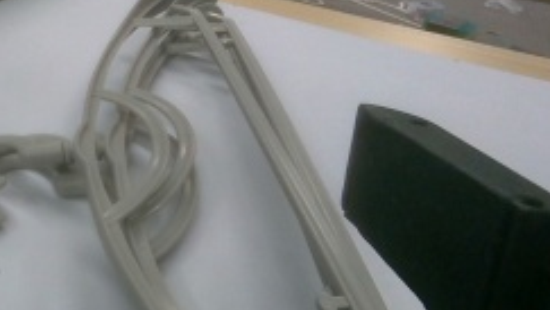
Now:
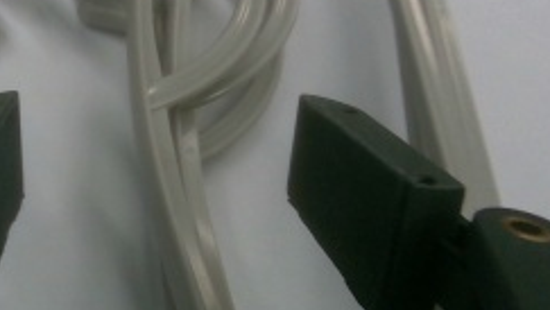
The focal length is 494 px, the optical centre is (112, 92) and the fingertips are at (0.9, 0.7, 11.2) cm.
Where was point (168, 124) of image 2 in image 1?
[121, 233]
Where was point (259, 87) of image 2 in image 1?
[184, 208]
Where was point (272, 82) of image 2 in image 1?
[193, 205]
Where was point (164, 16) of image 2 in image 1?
[110, 176]
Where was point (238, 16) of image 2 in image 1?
[154, 156]
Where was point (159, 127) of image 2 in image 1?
[115, 235]
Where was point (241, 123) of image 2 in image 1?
[176, 230]
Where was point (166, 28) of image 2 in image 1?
[113, 182]
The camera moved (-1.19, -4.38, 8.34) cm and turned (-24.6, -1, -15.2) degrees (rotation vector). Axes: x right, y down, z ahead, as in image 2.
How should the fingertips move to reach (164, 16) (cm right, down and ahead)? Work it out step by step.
Match in image 1: (110, 176)
Lens distortion: small
With the camera's turn undone = (110, 176) rotated by (24.6, 1, 15.2) degrees = (125, -40)
Disparity in y = -40 - 16 = -56 px
Pixels from centre = -40 - 92 = -132 px
Depth = (focal length * move down - pixels from centre * move ahead) / disparity = (494 * (-4.38) - (-132) * 8.34) / (-56) = (-2163.72 - (-1100.88)) / (-56) = -1062.84 / (-56) = 19.0 cm
Right of the camera = (x - centre x) * depth / focal length = (164 - 112) * 19.0 / 494 = 2.0 cm
Down from the camera = (y - centre y) * depth / focal length = (16 - 92) * 19.0 / 494 = -2.9 cm
From the fingertips = (right, down, depth) - fingertips = (2.0, -2.9, 19.0) - (0.9, 0.7, 11.2) = (1.1, -3.6, 7.8) cm
Between the fingers? no
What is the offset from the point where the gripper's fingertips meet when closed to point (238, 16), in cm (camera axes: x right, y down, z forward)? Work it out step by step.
Match in image 1: (154, 156)
Lens distortion: small
With the camera's turn undone = (154, 156) rotated by (24.6, 1, 15.2) degrees = (174, -48)
Disparity in x = 174 - 238 = -64 px
Pixels from centre = 174 - 112 = 62 px
Depth = (focal length * move right - pixels from centre * move ahead) / disparity = (494 * (-1.19) - 62 * 8.34) / (-64) = (-587.86 - 517.08) / (-64) = -1104.94 / (-64) = 17.3 cm
Right of the camera = (x - centre x) * depth / focal length = (238 - 112) * 17.3 / 494 = 4.4 cm
Down from the camera = (y - centre y) * depth / focal length = (16 - 92) * 17.3 / 494 = -2.7 cm
From the fingertips = (right, down, depth) - fingertips = (4.4, -2.7, 17.3) - (0.9, 0.7, 11.2) = (3.5, -3.4, 6.1) cm
Between the fingers? no
